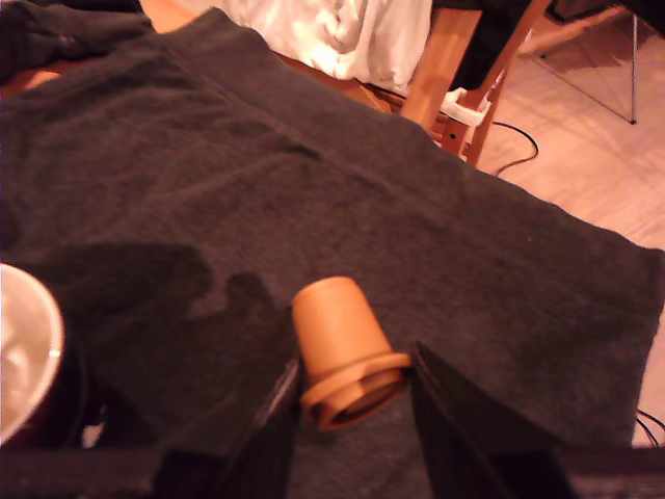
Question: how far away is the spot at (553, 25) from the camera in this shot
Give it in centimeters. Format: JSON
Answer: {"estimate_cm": 185.6}

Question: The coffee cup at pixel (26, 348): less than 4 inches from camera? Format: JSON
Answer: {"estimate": false}

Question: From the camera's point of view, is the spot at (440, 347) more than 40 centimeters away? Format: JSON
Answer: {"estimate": false}

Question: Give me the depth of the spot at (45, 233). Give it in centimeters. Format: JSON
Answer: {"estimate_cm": 27.4}

